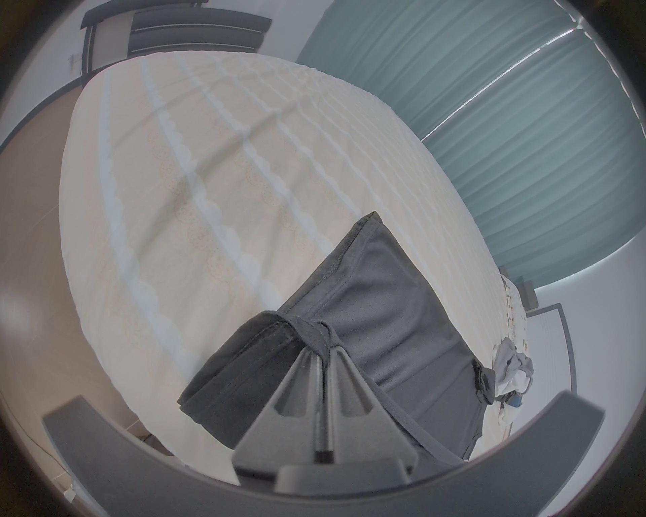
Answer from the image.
<question>Please tell me the depth of point (417,273) as seen from the camera. Answer in centimetres. No need to be exact.</question>
<answer>About 24 cm.</answer>
<question>What distance is point (384,221) from the camera at? Answer in centimetres. No need to be exact.</question>
<answer>About 25 cm.</answer>
<question>What distance separates point (479,234) from the camera? Answer in centimetres. No need to be exact.</question>
<answer>About 86 cm.</answer>
<question>How far from the camera would you say point (457,298) is? Answer in centimetres. No need to be exact.</question>
<answer>About 32 cm.</answer>
<question>Depth-wise, point (398,208) or point (338,317): which comes first?</question>
<answer>Point (338,317).</answer>
<question>Guess how far point (406,147) is from the lens. Answer in centimetres. No need to be exact.</question>
<answer>About 55 cm.</answer>
<question>In three-dimensional space, how far apart are point (384,221) and point (479,234)? Answer in centimetres. No need to be exact.</question>
<answer>About 108 cm.</answer>
<question>How long would a straight line from point (338,317) to point (406,147) be? Answer in centimetres. No need to be exact.</question>
<answer>About 69 cm.</answer>
